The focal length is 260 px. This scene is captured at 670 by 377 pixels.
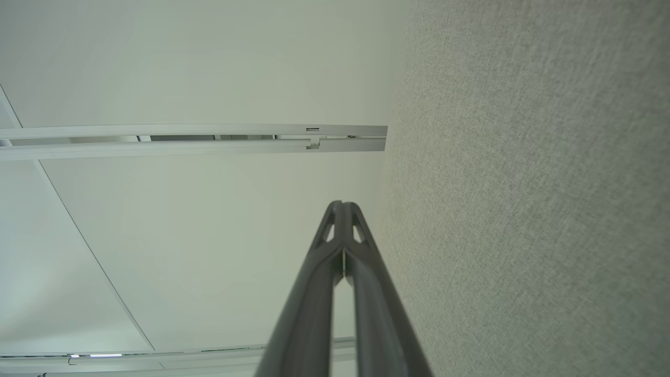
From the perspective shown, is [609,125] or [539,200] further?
[539,200]

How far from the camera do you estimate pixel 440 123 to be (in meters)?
0.233

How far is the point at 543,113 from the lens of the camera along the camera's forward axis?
131 mm

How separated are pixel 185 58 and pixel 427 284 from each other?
0.565 m

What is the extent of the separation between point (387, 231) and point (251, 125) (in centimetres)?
37.3

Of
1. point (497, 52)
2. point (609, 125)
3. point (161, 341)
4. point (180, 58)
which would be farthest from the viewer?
point (161, 341)

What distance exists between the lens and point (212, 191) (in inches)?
24.43

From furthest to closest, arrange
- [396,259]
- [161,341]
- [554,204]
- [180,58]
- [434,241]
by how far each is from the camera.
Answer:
[161,341], [180,58], [396,259], [434,241], [554,204]

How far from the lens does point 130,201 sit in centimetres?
61.2

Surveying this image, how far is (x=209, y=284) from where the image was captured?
744 millimetres

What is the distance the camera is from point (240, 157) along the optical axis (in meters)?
0.598

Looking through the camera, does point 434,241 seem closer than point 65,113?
Yes

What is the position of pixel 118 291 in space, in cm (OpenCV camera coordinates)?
(-63.5, 31.1, 73.8)

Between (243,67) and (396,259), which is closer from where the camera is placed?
(396,259)

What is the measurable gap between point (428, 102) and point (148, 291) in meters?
0.901

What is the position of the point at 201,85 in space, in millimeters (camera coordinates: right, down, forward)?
(-267, -205, 516)

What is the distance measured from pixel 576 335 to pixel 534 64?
0.139 meters

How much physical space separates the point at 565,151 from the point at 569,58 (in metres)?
0.043

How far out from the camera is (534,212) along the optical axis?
13.9 centimetres

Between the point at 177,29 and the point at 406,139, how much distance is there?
1.546 ft

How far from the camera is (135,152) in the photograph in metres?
0.561

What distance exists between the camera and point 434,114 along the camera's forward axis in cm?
24.5

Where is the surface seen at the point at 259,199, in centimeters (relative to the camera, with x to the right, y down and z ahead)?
(-18.7, 3.3, 65.3)
